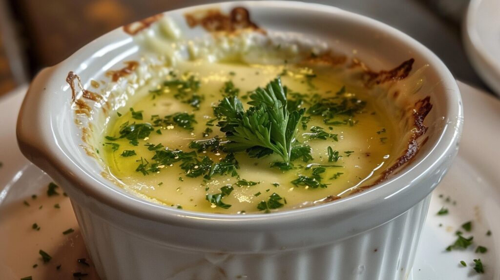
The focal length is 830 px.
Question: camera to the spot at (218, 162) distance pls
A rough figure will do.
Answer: Depth: 7 inches.

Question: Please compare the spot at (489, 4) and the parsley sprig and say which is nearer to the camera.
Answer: the parsley sprig

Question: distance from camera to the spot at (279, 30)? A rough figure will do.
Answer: 9 inches.

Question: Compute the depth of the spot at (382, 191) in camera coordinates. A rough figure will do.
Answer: It's 6 inches away.

